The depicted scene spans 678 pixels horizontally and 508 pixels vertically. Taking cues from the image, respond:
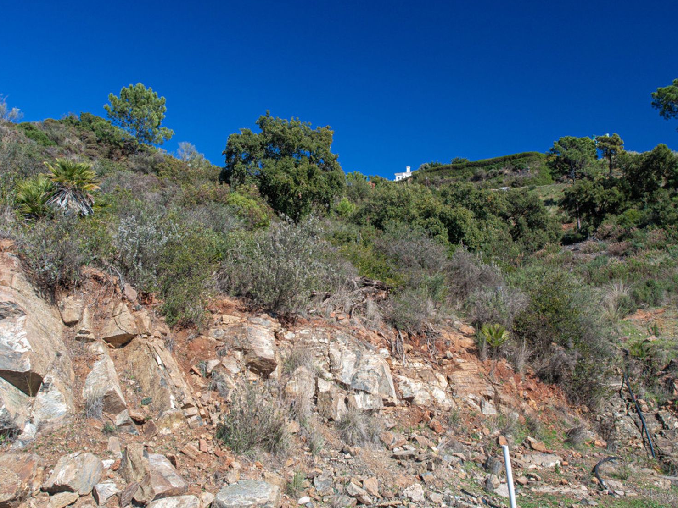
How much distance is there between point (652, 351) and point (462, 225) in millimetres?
10543

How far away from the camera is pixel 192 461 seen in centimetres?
542

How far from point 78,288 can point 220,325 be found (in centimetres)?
222

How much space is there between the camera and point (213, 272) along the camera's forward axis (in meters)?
8.73

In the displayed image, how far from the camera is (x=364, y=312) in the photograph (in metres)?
9.82

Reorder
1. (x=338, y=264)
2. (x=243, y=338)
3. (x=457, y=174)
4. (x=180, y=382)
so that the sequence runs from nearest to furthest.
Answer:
(x=180, y=382), (x=243, y=338), (x=338, y=264), (x=457, y=174)

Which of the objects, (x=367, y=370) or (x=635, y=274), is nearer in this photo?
(x=367, y=370)

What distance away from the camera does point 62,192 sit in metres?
8.87

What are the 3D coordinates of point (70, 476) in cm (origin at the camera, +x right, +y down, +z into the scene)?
(-267, 223, 461)

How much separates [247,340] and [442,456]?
3.62 m

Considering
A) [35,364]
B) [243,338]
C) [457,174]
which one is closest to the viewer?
[35,364]

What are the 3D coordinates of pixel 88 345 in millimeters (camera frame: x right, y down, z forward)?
(-3427, 1252, 6339)

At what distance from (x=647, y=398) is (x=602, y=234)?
645 inches

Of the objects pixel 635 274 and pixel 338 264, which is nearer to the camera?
pixel 338 264

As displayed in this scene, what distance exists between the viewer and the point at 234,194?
58.9 feet

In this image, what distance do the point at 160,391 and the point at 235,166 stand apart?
17977 mm

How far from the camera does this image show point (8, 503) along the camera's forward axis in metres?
4.16

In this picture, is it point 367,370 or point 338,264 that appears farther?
point 338,264

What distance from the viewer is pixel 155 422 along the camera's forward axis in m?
5.82

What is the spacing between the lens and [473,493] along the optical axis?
19.8 ft

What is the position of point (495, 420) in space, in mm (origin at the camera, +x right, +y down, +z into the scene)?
(2883, 3055, 8092)

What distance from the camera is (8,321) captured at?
5.52 m

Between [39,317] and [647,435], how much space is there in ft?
34.3
